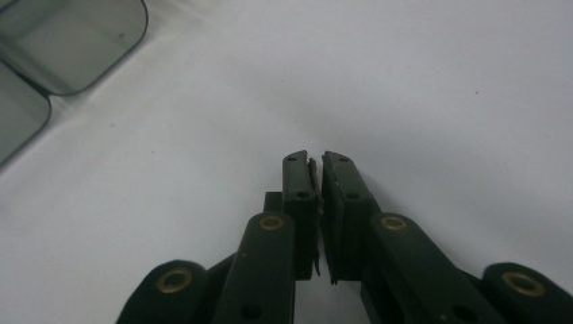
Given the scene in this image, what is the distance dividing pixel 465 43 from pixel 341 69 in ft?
0.19

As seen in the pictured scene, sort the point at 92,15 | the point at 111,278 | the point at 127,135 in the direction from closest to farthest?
the point at 111,278 < the point at 127,135 < the point at 92,15

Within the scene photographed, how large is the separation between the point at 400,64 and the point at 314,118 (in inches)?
1.89

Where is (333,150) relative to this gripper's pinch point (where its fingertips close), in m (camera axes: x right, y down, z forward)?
(0.010, -0.011, 0.007)

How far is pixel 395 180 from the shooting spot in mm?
112

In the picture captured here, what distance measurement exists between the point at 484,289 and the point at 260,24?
14.2cm

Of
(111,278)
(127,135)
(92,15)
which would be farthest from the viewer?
(92,15)

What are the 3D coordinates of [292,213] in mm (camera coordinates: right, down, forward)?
(2, 14, 76)

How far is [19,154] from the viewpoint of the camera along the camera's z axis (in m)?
0.13

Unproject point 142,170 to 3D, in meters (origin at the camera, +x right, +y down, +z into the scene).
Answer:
(-0.060, 0.004, 0.122)

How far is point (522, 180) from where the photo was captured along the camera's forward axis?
108mm

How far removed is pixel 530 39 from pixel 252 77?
127 millimetres

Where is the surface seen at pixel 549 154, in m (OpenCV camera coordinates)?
(0.100, -0.003, 0.111)

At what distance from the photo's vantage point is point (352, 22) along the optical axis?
0.14 meters

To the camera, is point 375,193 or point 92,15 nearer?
point 375,193

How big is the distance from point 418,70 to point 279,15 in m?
0.07

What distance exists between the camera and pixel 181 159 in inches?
4.83

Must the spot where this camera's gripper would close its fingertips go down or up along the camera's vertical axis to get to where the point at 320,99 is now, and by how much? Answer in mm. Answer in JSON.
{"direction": "up", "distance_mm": 34}

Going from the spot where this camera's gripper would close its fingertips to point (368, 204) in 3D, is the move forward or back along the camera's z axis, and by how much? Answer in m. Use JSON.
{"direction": "back", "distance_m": 0.040}

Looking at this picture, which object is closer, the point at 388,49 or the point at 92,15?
the point at 388,49

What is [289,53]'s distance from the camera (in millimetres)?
140

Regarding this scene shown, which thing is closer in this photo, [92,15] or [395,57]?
[395,57]

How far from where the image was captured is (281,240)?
0.210 ft

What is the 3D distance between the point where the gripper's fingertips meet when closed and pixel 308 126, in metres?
0.03

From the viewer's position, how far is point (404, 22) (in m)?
0.14

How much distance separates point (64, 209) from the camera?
4.64 inches

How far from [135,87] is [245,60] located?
0.176ft
